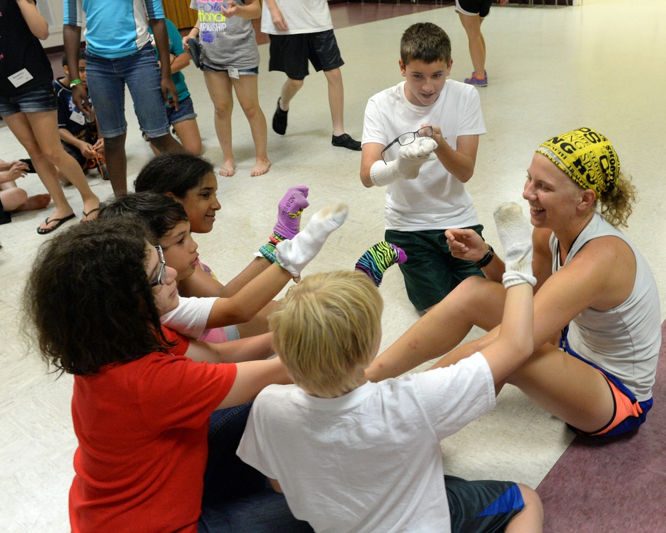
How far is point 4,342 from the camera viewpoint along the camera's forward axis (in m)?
2.33

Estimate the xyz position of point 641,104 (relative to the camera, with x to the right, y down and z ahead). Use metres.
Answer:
(2.06, -1.08, 4.19)

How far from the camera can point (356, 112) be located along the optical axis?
459cm

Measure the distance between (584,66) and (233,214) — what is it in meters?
3.55

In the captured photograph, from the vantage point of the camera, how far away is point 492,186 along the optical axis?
321 centimetres

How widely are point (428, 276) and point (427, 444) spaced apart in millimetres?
1157

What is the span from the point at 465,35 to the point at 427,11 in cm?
240

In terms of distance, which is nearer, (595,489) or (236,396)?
(236,396)

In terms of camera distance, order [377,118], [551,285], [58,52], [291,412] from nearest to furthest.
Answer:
[291,412] < [551,285] < [377,118] < [58,52]

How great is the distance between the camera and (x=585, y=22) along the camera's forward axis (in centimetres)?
714

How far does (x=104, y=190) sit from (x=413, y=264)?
88.2 inches

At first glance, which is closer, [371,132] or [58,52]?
[371,132]

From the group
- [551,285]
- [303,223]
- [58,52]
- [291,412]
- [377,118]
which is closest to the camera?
[291,412]

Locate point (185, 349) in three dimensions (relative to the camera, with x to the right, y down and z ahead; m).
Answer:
(-0.33, 0.19, 1.41)

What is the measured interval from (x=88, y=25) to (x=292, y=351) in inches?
101

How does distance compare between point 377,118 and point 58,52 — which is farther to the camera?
point 58,52

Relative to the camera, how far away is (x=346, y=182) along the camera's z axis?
3453 millimetres

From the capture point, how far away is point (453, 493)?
1.29 m

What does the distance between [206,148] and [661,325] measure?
3029mm

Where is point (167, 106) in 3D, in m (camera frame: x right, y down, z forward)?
(-0.97, -0.93, 3.66)

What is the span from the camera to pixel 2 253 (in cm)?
300

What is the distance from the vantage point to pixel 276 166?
3805 millimetres

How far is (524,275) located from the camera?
121 cm
